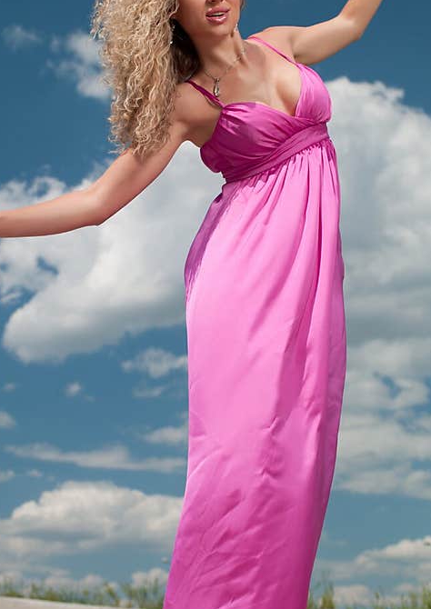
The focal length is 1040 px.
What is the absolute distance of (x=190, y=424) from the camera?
355 cm

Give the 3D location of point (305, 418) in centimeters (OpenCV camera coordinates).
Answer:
(30, 38, 345)

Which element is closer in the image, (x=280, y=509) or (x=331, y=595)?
(x=280, y=509)

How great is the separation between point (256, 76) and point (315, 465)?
1.46 meters

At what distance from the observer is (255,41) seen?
13.3ft

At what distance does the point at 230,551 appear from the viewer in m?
3.32

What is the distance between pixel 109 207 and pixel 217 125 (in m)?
0.51

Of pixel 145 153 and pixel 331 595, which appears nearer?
pixel 145 153

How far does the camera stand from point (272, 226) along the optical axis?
3639mm

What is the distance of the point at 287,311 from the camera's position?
351cm

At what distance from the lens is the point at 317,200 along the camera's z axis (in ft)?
12.3

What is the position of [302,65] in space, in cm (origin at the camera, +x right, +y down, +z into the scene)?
(33, -92, 397)

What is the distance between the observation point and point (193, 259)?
12.8ft

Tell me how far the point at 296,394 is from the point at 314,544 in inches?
19.5

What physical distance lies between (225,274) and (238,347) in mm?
282

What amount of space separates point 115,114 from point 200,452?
1.26 meters

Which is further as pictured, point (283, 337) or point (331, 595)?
point (331, 595)

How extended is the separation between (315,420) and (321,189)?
0.87 metres

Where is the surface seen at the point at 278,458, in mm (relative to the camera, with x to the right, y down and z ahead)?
(205, 498, 3362)

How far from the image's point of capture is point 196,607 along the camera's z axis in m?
3.36

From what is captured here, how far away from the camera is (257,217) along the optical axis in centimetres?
370
